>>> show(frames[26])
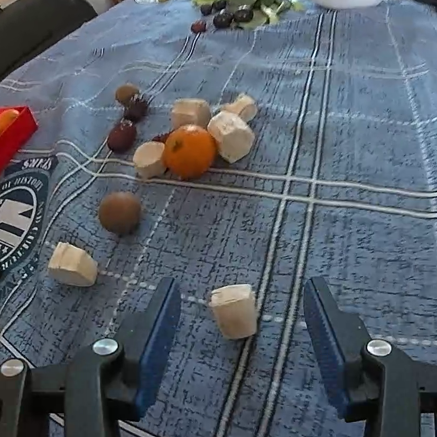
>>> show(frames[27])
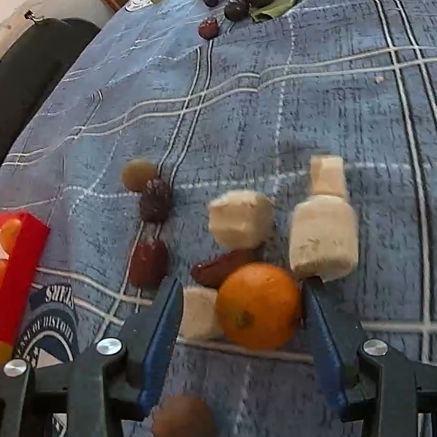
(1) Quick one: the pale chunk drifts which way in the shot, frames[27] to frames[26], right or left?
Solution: left
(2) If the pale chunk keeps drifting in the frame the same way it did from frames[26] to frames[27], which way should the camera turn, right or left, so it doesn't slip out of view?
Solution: right
